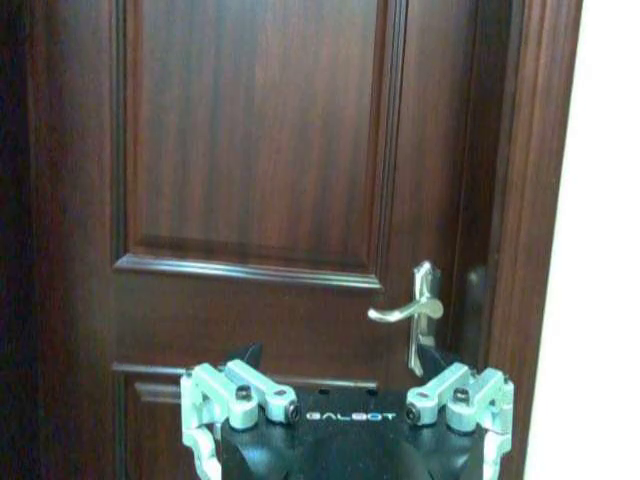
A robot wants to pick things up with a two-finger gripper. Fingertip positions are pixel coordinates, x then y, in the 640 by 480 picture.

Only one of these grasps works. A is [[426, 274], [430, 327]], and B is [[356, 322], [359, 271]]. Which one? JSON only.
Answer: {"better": "A", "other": "slips"}

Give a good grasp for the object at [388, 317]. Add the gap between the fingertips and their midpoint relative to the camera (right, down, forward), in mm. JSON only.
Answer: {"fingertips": [[403, 285], [408, 321]], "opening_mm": 46, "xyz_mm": [130, 72, 529]}

